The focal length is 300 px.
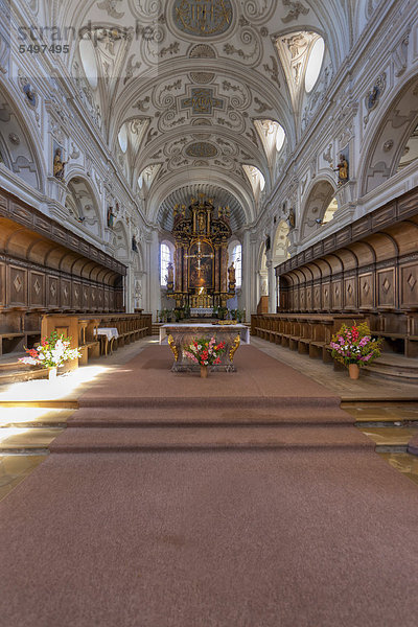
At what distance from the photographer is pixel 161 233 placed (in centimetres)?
2297

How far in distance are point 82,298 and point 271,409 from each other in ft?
29.0

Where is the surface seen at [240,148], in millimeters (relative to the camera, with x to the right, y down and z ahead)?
(1903, -9828, 17734)

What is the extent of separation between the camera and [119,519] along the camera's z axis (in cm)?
201

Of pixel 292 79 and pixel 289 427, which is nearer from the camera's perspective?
pixel 289 427

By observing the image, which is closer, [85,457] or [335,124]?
[85,457]

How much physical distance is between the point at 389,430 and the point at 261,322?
10284mm

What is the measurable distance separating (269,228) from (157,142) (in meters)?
8.06

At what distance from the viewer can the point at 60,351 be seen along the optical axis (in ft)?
15.9

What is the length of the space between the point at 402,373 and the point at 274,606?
13.5 ft

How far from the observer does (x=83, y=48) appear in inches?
408

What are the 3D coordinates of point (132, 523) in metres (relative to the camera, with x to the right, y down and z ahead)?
(-0.51, 1.40, 1.99)

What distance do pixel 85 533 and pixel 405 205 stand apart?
21.5 ft

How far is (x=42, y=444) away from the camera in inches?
116

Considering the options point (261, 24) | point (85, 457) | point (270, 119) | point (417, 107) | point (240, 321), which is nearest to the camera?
point (85, 457)

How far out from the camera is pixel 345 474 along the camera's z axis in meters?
2.54

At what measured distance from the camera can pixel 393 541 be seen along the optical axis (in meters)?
1.84

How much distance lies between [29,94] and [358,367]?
9604 millimetres

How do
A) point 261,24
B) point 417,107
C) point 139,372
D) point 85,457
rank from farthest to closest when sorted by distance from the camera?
point 261,24 → point 417,107 → point 139,372 → point 85,457

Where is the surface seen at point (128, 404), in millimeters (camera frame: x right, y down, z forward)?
(-1004, 1133, 3682)

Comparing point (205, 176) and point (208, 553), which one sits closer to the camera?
point (208, 553)

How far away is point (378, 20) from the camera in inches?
264

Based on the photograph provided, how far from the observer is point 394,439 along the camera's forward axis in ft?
9.93
